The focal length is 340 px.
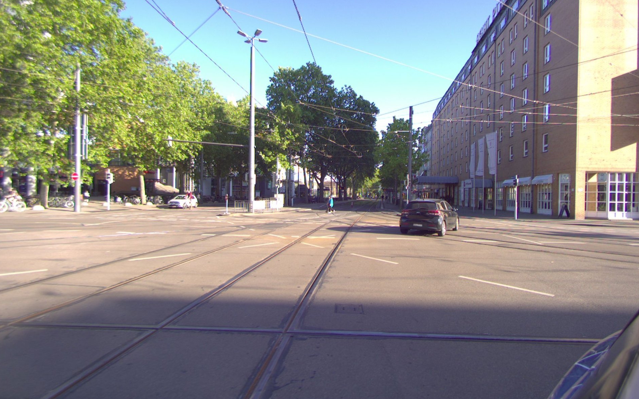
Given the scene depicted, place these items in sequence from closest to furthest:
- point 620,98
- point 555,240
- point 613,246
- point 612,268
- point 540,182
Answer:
point 612,268 < point 613,246 < point 555,240 < point 620,98 < point 540,182

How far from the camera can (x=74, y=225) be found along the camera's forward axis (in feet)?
45.0

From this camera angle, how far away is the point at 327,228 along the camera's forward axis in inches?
563

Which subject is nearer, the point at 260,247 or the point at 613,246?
the point at 260,247

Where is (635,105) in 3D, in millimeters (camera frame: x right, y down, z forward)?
(25353, -7270, 27056)

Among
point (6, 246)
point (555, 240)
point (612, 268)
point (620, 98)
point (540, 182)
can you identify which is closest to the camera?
point (612, 268)

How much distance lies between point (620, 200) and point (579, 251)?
2497 cm

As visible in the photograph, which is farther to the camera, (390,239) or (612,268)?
(390,239)

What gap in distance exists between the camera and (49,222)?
1452 cm

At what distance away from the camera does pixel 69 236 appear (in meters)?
10.2

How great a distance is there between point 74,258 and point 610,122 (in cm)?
3557

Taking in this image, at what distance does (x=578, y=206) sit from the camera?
89.9 feet

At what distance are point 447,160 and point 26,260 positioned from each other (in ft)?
258

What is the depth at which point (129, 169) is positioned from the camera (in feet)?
224

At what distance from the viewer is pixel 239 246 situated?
9.06 meters

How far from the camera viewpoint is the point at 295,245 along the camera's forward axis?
30.5ft

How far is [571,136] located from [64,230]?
1376 inches

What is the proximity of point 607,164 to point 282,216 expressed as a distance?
2640 cm

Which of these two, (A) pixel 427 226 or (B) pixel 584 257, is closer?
(B) pixel 584 257

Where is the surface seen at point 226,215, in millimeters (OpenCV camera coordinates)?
(-5913, 973, 21196)

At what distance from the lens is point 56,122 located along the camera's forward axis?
32358 mm

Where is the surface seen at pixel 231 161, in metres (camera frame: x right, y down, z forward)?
(-16.80, -6.99, 63.39)

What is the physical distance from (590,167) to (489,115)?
915 inches
